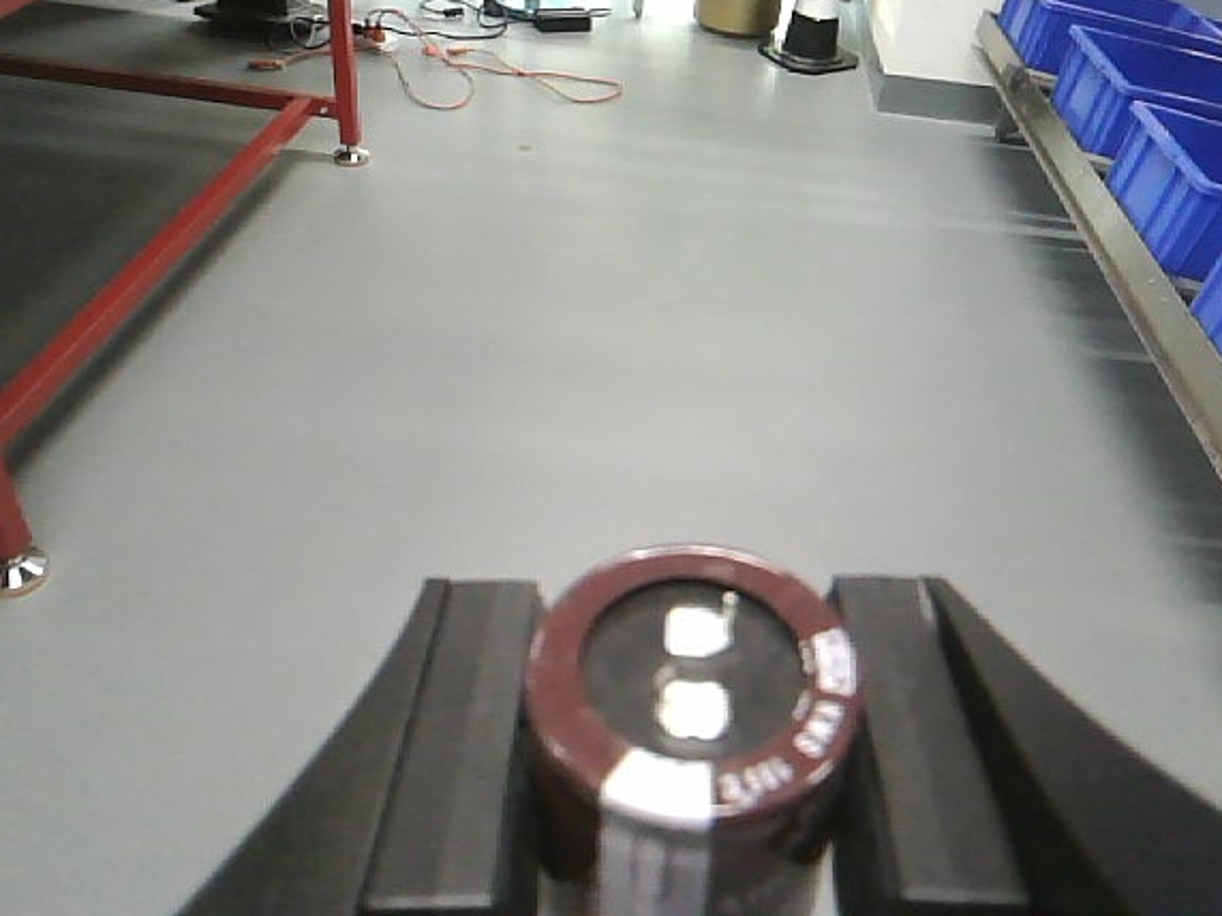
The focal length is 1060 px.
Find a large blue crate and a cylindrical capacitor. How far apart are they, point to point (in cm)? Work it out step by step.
Large blue crate: pixel (1184, 172), depth ≈ 167.5 cm
Cylindrical capacitor: pixel (694, 675), depth ≈ 10.1 cm
Difference in the image plane ≈ 85.7 cm
Depth difference = 167.5 − 10.1 = 157.4 cm
Straight-line distance = √(difference in the image plane² + depth difference²) = √(85.7² + 157.4²) = 179.2 cm
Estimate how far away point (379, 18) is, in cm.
321.9
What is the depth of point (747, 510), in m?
1.659
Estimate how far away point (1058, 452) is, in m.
1.857
